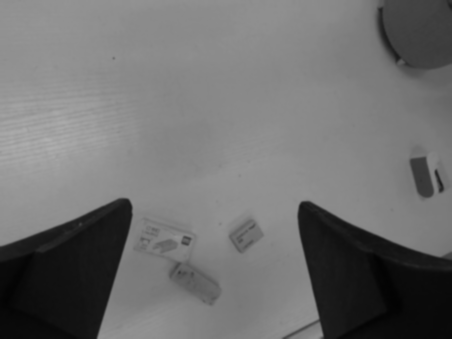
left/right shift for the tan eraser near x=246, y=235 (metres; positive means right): 0.031
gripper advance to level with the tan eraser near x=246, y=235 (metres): 0.057
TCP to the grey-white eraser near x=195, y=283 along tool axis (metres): 0.009
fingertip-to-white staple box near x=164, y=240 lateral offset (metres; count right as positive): -0.052
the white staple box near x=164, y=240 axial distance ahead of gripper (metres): 0.038
